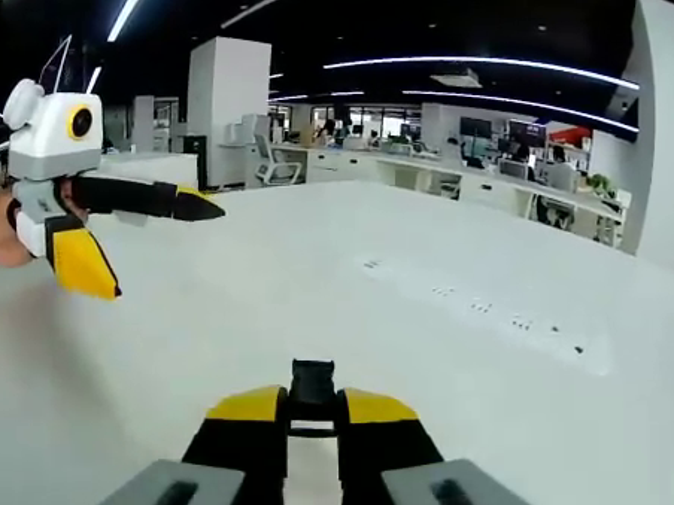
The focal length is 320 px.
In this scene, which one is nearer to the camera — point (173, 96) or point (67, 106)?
point (67, 106)

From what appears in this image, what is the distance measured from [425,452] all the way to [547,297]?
11.88 inches

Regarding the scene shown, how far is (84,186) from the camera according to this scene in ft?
0.645

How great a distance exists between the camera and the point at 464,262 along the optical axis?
0.364m

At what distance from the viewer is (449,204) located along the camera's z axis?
28.45 inches

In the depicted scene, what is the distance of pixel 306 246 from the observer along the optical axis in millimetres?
378

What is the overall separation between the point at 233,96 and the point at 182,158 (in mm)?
2970

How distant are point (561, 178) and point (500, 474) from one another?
155.01 inches

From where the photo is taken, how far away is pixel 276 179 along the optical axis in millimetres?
3148

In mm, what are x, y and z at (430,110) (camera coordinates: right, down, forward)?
(1531, -2262, 4544)

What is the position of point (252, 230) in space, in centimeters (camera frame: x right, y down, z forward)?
(-11.7, -3.2, 42.8)

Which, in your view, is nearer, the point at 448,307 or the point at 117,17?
the point at 448,307

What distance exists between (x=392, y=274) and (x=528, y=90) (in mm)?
5911

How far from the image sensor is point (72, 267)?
11.4 cm

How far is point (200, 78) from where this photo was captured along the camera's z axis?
4.085m

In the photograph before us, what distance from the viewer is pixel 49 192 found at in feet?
0.467

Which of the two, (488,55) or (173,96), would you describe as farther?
(173,96)
